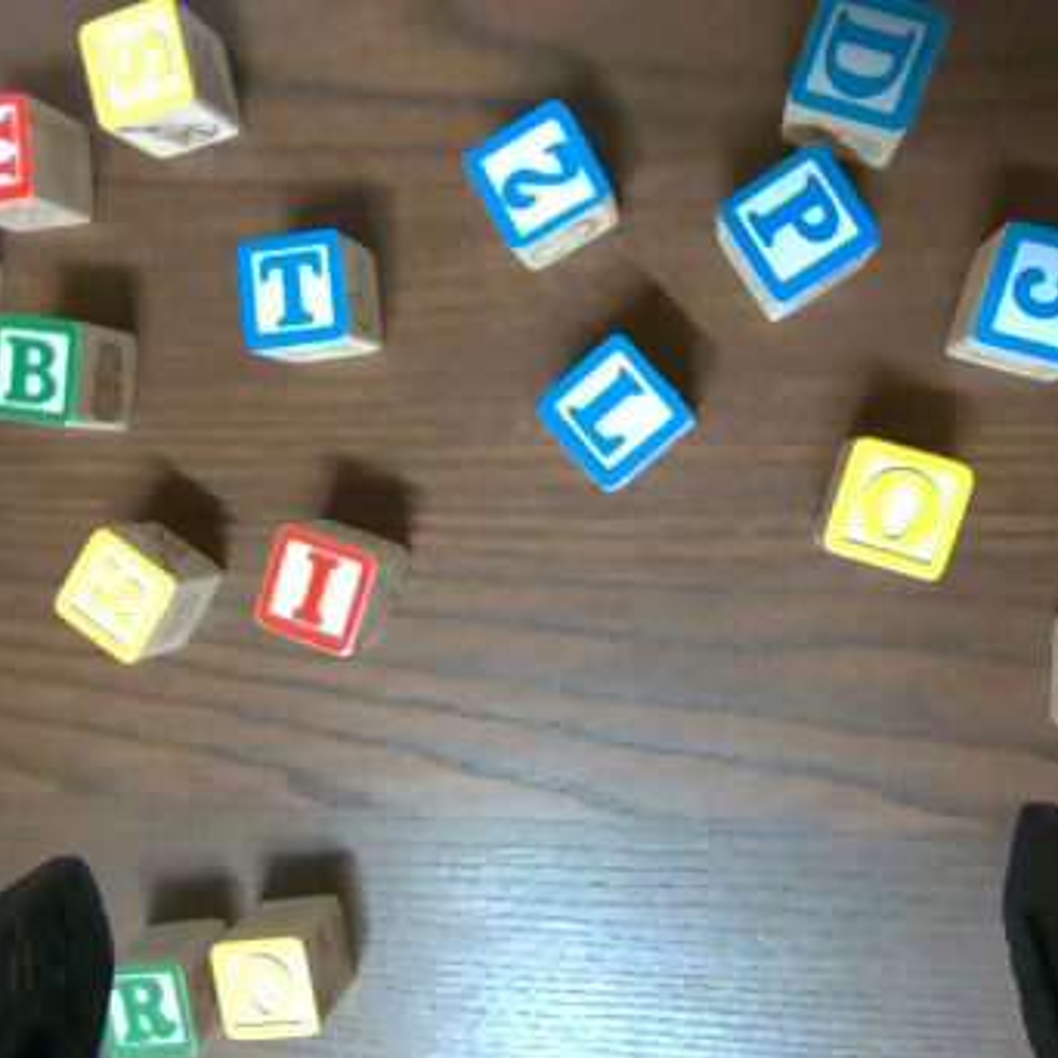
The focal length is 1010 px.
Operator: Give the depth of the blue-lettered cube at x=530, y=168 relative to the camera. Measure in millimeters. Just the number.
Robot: 260
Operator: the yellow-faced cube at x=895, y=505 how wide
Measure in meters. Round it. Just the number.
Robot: 0.03
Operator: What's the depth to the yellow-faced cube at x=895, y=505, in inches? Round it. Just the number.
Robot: 10
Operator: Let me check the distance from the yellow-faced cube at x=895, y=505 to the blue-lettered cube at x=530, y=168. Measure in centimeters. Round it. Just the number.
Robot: 13
